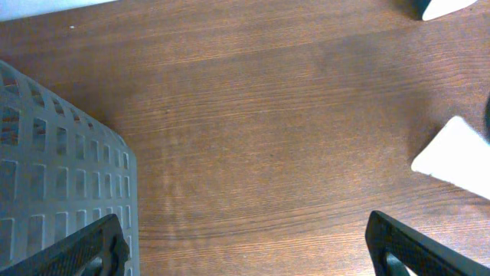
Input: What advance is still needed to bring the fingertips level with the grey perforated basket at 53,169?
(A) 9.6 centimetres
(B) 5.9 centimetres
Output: (A)
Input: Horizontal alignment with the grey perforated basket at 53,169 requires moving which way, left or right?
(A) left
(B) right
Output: (A)
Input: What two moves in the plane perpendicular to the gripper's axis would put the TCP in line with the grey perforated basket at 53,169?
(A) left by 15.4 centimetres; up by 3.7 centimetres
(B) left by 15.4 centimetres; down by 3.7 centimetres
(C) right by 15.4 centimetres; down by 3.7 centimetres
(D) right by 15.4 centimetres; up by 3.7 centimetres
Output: (B)
